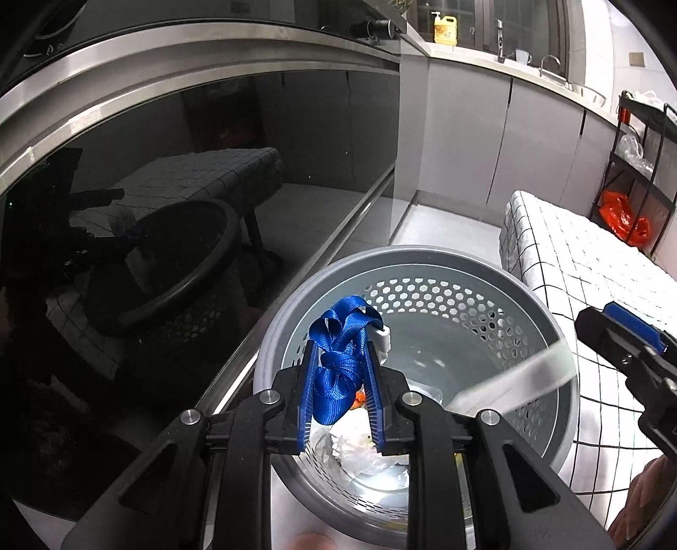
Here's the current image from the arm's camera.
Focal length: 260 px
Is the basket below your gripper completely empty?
No, it has items inside.
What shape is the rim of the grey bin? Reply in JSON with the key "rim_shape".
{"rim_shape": "round"}
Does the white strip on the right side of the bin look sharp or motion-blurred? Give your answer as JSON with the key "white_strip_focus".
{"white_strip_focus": "motion-blurred"}
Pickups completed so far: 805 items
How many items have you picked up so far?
I have picked up 805 items so far.
Depth of the bunched blue strap at (339,350) from the viewer? Reply in plain English.
The camera's distance to the bunched blue strap at (339,350) comes out to 117 mm.
Give me the depth of pixel (308,152). Reply in plain English.
The z-distance from the camera to pixel (308,152) is 277 mm.
Is the grey perforated trash basket at (546,314) or pixel (476,372) the nearer one? Reply in plain English.
Of pixel (476,372) and the grey perforated trash basket at (546,314), the one nearer the lens is the grey perforated trash basket at (546,314).
